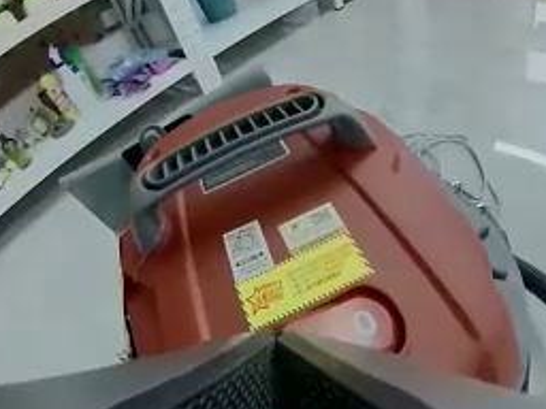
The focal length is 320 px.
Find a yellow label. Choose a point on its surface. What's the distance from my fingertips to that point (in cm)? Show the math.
Where the fingertips would meet: pixel (261, 340), depth ≈ 10.7 cm
Yellow label: pixel (333, 263), depth ≈ 13.1 cm
Forward = object depth − fingertip depth = 13.1 − 10.7 = 2.4 cm
Right of the fingertips ≈ 2.9 cm
Down from the fingertips ≈ -2.2 cm
Total distance = √(forward² + right² + down²) = √(2.4² + 2.9² + (-2.2)²) = 4.4 cm
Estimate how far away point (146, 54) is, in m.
1.074
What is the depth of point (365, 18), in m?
1.362
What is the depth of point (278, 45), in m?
1.387
